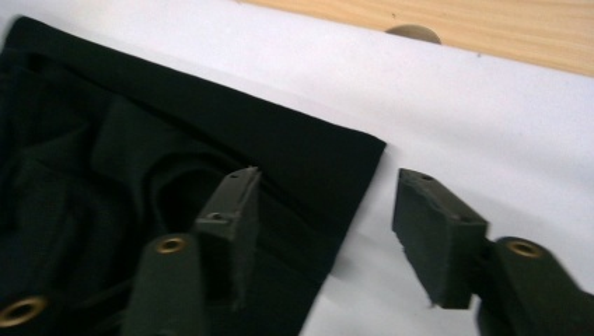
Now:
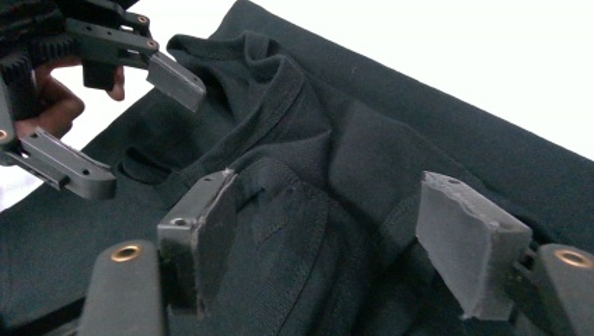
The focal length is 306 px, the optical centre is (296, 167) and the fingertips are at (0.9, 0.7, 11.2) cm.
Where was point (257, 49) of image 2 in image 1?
[11, 64]
